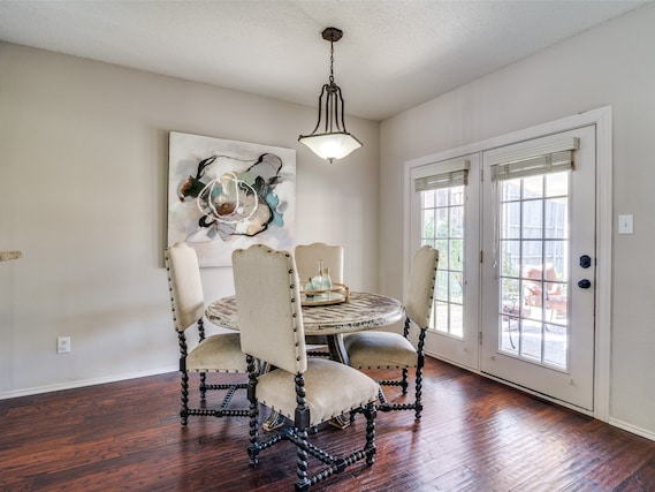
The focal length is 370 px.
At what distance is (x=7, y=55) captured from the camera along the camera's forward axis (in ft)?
8.88

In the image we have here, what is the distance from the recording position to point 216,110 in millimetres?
3455

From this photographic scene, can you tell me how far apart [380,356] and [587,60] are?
240 centimetres

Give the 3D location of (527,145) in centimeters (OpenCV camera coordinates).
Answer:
(153, -76, 281)

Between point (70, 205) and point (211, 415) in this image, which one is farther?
point (70, 205)

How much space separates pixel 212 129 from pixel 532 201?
2.78m

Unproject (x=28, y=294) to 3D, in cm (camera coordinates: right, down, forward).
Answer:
(-221, 36, 278)

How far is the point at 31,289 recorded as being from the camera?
110 inches

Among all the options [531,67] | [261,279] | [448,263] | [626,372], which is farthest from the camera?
[448,263]

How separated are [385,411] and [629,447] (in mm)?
1377

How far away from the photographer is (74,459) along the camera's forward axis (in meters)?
1.97

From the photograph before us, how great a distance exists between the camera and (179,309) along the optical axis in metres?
2.27

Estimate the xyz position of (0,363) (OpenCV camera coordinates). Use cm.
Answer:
(-234, 84, 270)

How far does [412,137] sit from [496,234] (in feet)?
4.78

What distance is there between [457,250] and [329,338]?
176 centimetres

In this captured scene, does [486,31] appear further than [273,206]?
No

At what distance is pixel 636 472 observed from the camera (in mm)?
1854

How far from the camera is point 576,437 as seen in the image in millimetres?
2188

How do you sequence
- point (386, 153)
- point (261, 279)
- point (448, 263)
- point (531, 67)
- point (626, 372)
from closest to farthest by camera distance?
point (261, 279) → point (626, 372) → point (531, 67) → point (448, 263) → point (386, 153)

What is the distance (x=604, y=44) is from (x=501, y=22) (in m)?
0.69

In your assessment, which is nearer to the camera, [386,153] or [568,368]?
[568,368]

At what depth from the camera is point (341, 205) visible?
416 cm

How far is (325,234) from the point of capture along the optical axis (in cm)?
406
